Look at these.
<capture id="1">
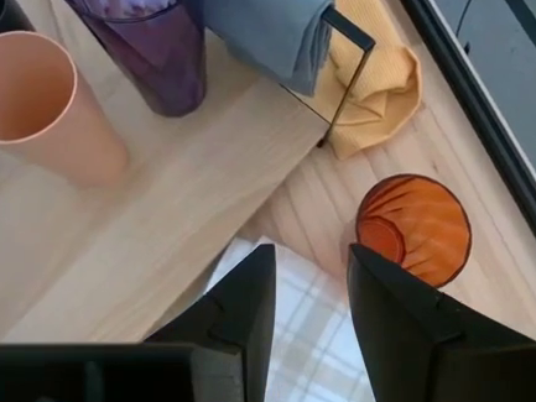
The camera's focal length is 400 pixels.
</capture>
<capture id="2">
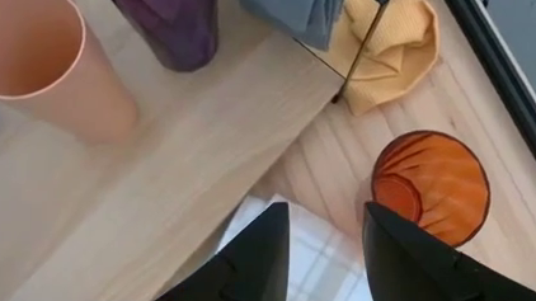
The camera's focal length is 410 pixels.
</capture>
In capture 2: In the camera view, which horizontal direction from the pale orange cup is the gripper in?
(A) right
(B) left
A

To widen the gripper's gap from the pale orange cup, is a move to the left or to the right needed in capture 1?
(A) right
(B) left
A

